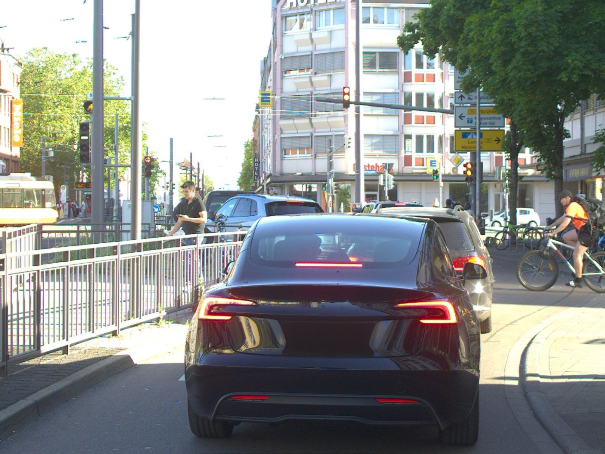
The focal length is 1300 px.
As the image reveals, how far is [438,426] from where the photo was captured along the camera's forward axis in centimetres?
751

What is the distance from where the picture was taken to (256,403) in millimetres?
7463

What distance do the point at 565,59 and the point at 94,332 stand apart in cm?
1937

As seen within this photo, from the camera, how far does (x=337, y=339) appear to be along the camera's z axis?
7478 millimetres

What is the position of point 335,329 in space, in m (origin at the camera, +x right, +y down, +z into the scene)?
(0.19, 0.59, 7.45)

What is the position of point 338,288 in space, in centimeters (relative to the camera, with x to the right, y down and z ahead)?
(21, 35, 745)

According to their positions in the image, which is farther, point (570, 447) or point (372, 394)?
point (570, 447)

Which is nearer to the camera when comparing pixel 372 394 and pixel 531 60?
pixel 372 394

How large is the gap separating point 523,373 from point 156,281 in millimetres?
4215

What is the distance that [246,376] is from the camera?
24.6ft

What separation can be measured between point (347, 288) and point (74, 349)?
15.5 ft

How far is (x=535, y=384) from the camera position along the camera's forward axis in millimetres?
10850

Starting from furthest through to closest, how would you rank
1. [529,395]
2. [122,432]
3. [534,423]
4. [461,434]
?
[529,395], [534,423], [122,432], [461,434]

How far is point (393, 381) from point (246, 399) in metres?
0.86

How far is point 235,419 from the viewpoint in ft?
24.6

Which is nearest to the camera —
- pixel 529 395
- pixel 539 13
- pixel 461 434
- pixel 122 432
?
pixel 461 434

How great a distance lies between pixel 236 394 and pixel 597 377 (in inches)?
187

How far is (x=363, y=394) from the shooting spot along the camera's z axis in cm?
742

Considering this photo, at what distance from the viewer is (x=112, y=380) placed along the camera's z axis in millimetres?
10717

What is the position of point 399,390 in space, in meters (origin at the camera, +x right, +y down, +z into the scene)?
(0.55, 0.92, 7.35)

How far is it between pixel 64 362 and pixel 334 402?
13.9 feet

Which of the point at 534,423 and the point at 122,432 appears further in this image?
the point at 534,423

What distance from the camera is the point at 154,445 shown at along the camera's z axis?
8.12 meters
